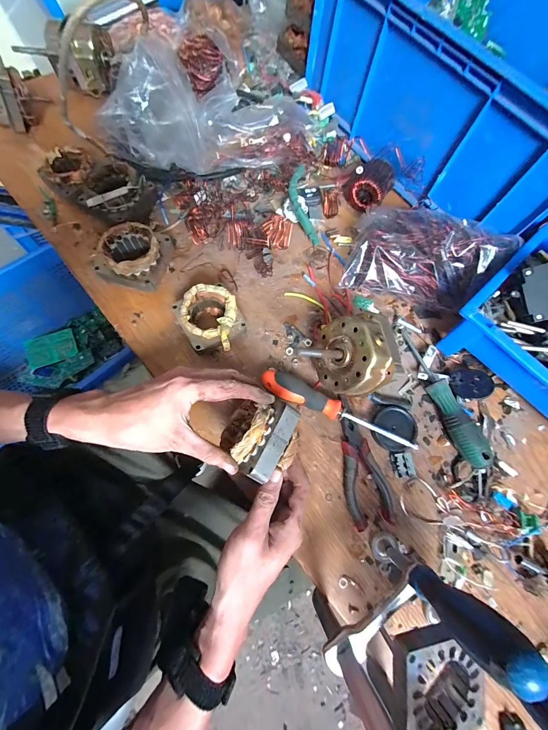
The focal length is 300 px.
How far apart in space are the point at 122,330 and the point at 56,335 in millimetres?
785

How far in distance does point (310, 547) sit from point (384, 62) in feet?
2.161

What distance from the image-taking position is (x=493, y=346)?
35.0 cm

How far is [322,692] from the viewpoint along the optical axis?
0.834 m

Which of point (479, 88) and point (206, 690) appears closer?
point (206, 690)

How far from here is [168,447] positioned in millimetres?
281

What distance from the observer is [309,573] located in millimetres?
333

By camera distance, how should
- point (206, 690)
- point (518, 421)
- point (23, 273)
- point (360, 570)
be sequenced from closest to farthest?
point (206, 690) → point (360, 570) → point (518, 421) → point (23, 273)

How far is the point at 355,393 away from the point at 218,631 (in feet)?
0.861

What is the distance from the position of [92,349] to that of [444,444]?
1.076m

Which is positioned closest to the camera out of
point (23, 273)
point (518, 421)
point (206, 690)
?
point (206, 690)

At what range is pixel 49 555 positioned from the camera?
1.068 ft

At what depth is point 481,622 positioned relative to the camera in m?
0.184

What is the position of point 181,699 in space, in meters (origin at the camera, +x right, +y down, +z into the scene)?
(-0.078, 0.283, 0.252)

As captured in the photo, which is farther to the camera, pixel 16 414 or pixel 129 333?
pixel 129 333

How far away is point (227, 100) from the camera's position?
1.520 ft

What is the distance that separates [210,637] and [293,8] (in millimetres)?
858

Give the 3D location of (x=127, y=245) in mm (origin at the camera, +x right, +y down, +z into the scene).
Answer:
(-202, -165, 408)

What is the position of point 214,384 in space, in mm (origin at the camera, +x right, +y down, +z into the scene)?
(-56, 19, 281)

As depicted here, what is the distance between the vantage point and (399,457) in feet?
1.166

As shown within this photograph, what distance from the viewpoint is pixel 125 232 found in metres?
0.394

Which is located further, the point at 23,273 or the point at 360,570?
the point at 23,273

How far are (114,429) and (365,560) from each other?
0.987 feet
